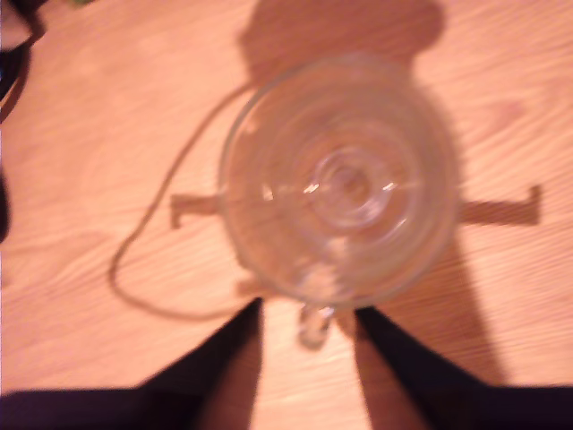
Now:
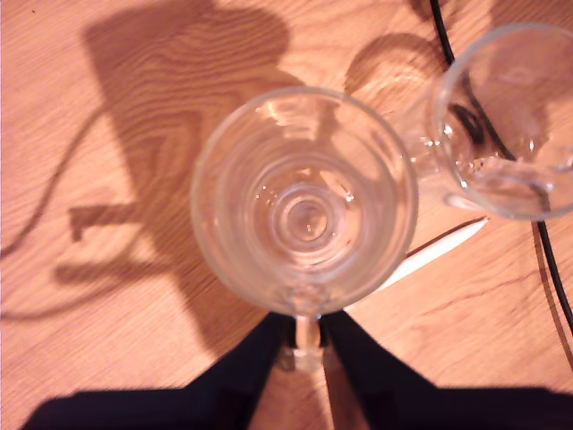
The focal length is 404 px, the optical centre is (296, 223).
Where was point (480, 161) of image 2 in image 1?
out of view
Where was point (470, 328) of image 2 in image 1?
out of view
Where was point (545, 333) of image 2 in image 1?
out of view
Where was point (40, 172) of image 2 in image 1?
[450, 70]
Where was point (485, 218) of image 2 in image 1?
out of view
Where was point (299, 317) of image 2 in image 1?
moved
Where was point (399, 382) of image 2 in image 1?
on the gripper
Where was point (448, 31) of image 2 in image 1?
out of view
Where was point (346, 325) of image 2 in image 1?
on the gripper
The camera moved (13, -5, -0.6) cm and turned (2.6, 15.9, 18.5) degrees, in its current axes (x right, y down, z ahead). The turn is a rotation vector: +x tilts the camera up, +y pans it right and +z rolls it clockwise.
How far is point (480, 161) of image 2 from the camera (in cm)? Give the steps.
In image 1: out of view, so can't triangulate
Depth ≈ 20.9 cm
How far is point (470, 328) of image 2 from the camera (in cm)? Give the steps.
In image 1: out of view, so can't triangulate
Depth ≈ 24.8 cm
